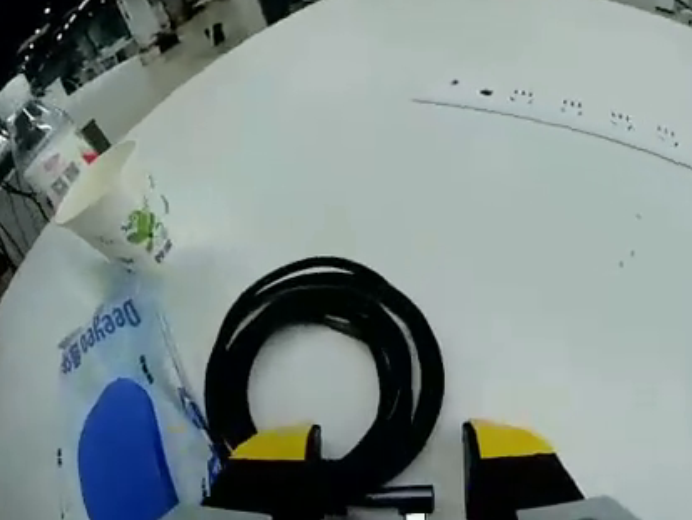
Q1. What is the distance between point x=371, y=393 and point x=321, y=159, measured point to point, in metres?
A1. 0.169 metres

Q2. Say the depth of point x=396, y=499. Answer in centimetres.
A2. Roughly 10.0 centimetres from the viewpoint.

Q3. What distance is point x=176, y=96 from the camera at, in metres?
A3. Looks like 0.485 metres.

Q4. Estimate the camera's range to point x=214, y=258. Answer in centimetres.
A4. That's 21.6 centimetres.

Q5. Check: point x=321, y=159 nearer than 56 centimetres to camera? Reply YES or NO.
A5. YES

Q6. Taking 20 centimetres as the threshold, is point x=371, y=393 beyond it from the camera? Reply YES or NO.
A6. NO

